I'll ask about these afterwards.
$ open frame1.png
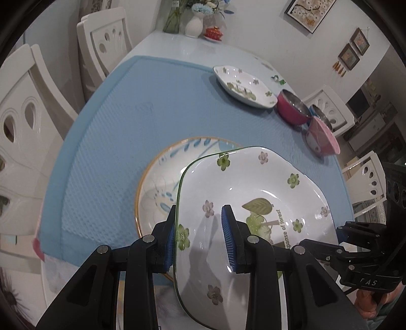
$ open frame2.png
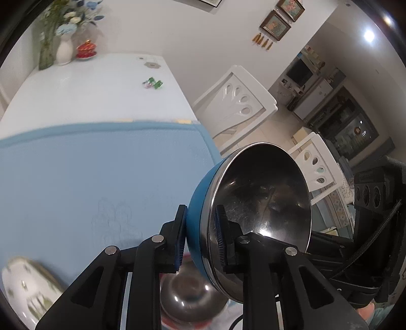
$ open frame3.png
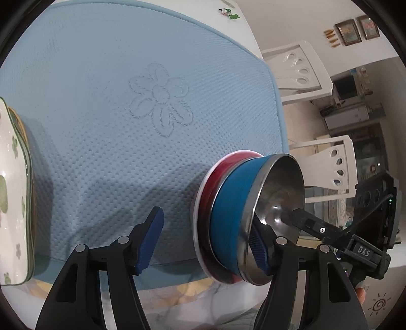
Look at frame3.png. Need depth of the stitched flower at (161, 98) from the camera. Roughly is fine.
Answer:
18 cm
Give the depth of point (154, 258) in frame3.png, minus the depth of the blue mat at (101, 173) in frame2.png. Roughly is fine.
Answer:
-12 cm
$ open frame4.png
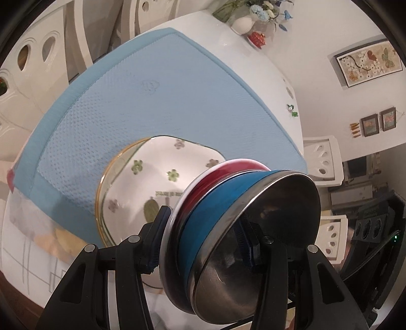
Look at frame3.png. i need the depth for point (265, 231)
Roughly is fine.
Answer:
8 cm
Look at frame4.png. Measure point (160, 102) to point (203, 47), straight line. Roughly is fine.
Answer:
29 cm
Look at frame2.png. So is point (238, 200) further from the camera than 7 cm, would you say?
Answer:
yes
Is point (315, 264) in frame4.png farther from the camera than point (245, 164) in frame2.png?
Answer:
no
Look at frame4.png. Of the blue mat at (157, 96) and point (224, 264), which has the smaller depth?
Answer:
point (224, 264)
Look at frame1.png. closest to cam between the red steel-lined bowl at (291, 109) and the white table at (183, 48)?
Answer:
the red steel-lined bowl
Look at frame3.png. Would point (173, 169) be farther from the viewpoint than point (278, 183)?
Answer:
yes
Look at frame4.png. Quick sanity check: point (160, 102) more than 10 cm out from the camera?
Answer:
yes
